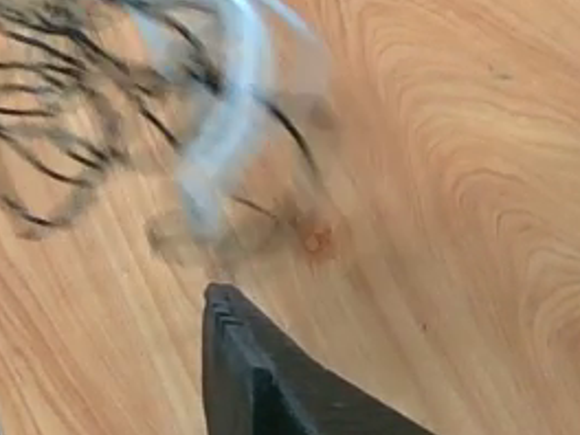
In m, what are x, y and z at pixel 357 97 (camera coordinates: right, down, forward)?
(0.020, -0.039, 0.312)

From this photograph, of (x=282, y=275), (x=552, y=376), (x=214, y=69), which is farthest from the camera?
(x=214, y=69)

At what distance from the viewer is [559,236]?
282 millimetres

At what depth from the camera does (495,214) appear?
28.7cm

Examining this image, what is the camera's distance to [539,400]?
0.265m

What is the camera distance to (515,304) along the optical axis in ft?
0.906

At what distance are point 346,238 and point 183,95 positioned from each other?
79 mm

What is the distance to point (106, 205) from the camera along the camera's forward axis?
0.314 metres

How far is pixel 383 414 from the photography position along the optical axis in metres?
0.097

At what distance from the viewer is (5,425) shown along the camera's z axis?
289 mm

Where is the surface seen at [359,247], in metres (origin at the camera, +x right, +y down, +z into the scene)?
(0.019, 0.009, 0.292)

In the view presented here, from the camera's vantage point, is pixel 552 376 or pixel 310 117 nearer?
pixel 552 376

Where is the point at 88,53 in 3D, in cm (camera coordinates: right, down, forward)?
(-7.4, -6.1, 34.2)

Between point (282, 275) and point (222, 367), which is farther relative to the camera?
point (282, 275)

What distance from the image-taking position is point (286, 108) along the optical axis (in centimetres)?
31.5

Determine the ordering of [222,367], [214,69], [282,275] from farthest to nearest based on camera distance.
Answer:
1. [214,69]
2. [282,275]
3. [222,367]

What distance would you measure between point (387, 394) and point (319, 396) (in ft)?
0.577

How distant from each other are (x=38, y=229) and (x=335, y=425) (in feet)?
0.795

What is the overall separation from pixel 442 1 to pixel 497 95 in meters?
0.040

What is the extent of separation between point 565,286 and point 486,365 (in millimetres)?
31

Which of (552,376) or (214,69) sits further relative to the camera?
(214,69)

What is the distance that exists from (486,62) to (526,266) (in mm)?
68

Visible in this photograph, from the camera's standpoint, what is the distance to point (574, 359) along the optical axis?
0.878 feet
